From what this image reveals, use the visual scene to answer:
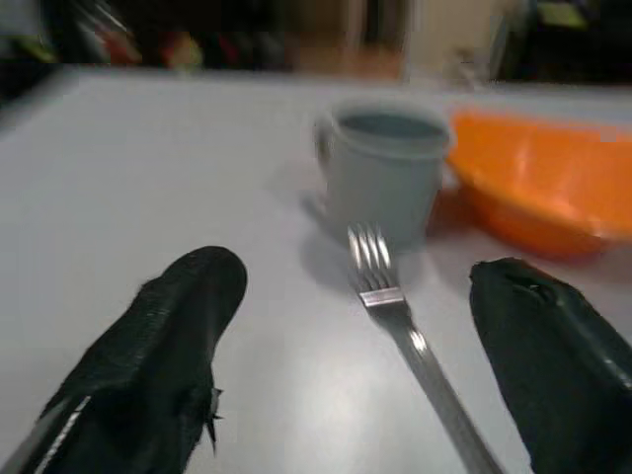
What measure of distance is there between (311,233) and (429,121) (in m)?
0.115

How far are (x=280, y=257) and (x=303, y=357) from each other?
0.081m

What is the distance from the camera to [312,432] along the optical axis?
18.5 cm

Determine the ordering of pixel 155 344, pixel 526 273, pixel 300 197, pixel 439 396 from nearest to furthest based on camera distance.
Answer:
pixel 155 344, pixel 526 273, pixel 439 396, pixel 300 197

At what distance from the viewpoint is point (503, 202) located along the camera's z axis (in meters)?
0.248

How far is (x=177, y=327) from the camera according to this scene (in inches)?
2.64

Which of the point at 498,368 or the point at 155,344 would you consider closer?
the point at 155,344

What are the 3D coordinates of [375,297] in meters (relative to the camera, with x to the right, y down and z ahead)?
(0.036, 0.037, 0.254)

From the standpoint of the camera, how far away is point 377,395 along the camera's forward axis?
0.202 meters

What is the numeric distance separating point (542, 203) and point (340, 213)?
198 mm

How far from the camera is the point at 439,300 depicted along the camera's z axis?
25.7cm

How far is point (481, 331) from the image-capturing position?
9.7 centimetres

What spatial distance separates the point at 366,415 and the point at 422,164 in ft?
0.462

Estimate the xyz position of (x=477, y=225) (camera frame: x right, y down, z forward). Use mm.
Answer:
(127, -11, 321)

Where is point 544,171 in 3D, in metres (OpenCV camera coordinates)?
(0.202, -0.060, 0.356)

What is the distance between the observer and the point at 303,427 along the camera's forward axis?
186 millimetres

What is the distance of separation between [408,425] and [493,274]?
0.128 m

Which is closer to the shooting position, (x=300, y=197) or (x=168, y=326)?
(x=168, y=326)

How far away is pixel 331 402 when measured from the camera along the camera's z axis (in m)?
0.197

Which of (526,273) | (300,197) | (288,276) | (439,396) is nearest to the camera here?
(526,273)

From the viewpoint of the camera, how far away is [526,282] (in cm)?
7.9

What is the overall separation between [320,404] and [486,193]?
0.162 m

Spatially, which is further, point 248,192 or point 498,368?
point 248,192
